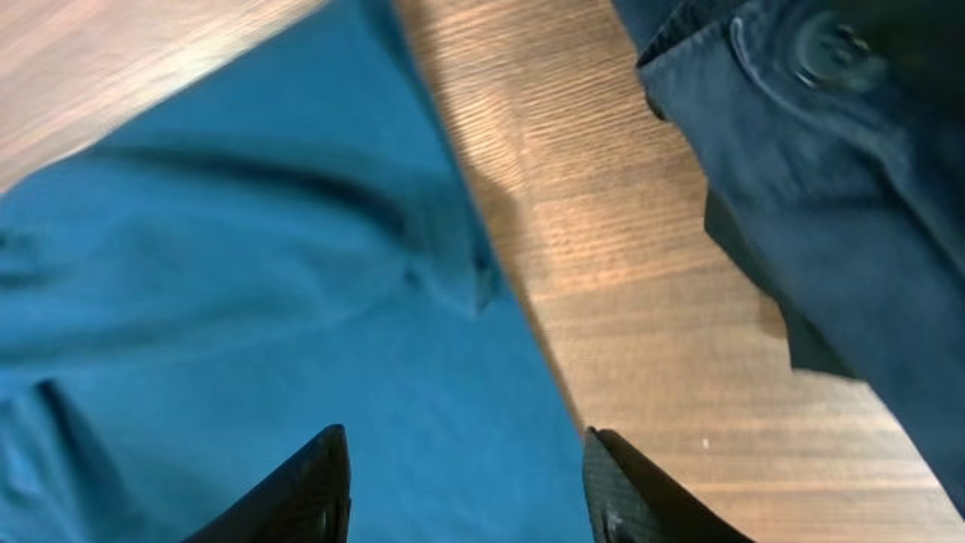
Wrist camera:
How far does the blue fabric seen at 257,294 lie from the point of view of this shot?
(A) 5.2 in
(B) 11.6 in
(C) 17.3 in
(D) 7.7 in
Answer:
(B) 11.6 in
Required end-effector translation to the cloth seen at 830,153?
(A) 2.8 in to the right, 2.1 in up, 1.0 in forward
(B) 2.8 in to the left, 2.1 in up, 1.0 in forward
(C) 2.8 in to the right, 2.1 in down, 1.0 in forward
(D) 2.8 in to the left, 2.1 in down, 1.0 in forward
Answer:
(A) 2.8 in to the right, 2.1 in up, 1.0 in forward
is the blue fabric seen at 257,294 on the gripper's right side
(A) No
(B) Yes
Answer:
(A) No
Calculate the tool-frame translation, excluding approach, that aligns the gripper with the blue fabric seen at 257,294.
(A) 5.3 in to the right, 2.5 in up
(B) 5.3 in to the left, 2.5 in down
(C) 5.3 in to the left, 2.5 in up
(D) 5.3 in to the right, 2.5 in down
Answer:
(B) 5.3 in to the left, 2.5 in down
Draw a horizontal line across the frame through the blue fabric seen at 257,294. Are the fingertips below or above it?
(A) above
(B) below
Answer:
(B) below
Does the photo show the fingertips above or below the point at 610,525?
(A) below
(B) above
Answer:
(B) above
